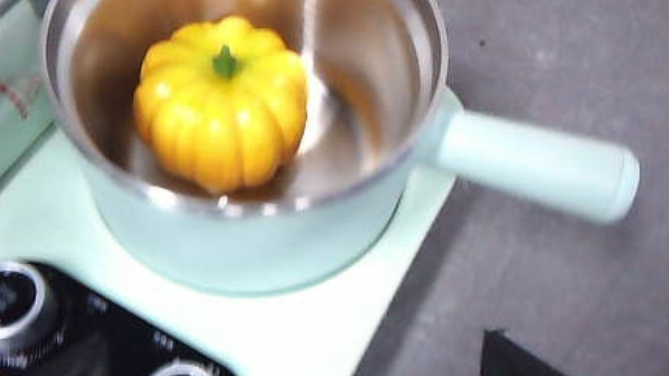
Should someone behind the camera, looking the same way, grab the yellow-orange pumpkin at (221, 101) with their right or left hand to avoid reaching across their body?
left
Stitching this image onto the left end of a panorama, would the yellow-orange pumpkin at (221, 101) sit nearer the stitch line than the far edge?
no
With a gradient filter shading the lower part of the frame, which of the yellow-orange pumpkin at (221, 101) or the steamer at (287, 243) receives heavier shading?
the steamer
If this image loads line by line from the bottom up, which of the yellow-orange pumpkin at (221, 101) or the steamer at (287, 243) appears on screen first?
the steamer
